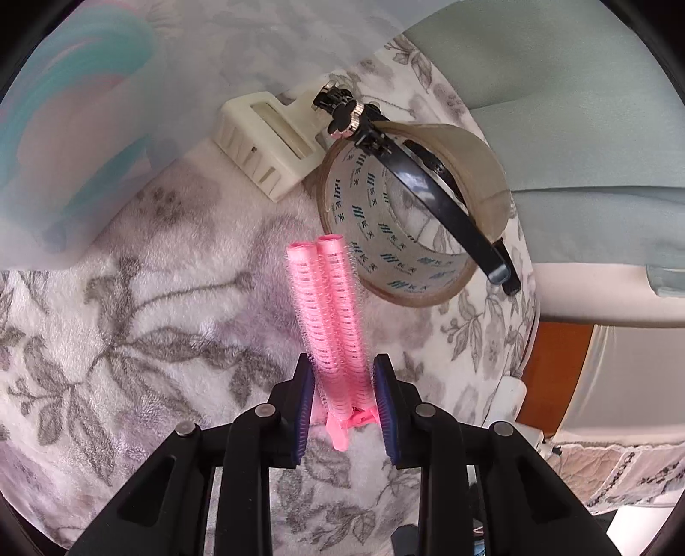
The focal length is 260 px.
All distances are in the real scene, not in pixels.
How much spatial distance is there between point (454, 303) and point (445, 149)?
0.151 metres

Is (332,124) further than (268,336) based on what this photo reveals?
No

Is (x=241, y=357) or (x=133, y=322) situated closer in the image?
(x=133, y=322)

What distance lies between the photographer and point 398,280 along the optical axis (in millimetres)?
138

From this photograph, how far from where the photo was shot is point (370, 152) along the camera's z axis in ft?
0.267

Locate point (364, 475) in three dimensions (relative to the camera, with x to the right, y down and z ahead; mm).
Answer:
(17, 134, 159)

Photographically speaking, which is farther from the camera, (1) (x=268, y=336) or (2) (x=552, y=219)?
(2) (x=552, y=219)

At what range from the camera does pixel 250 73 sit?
0.111 m

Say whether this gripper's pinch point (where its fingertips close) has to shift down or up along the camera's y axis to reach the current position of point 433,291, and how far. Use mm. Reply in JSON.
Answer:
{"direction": "up", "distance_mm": 35}

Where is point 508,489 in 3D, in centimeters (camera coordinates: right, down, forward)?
(4.1, 4.9, 4.1)

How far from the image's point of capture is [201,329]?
0.107 metres

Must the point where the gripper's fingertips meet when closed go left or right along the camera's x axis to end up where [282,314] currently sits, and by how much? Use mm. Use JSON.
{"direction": "left", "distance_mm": 29}

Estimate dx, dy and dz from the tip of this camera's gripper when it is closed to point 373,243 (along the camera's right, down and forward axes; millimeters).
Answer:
(19, -63, 22)

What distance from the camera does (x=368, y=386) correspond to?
4.58 inches

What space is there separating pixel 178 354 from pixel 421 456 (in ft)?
0.348

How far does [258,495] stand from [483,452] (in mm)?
65

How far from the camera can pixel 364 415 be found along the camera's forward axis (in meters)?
0.120

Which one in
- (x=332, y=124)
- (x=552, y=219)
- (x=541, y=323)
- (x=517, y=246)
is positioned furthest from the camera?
(x=541, y=323)

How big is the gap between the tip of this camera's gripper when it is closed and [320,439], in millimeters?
56

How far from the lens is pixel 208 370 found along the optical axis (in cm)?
10.9

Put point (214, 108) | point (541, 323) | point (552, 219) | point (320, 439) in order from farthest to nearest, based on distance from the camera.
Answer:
1. point (541, 323)
2. point (552, 219)
3. point (320, 439)
4. point (214, 108)

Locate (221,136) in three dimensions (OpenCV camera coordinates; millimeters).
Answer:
(-57, -73, 100)

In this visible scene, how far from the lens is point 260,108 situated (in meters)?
0.094

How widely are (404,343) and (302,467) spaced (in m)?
0.106

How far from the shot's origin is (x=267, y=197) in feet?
0.401

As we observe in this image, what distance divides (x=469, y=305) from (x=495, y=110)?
190 millimetres

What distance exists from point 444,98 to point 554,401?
1.216ft
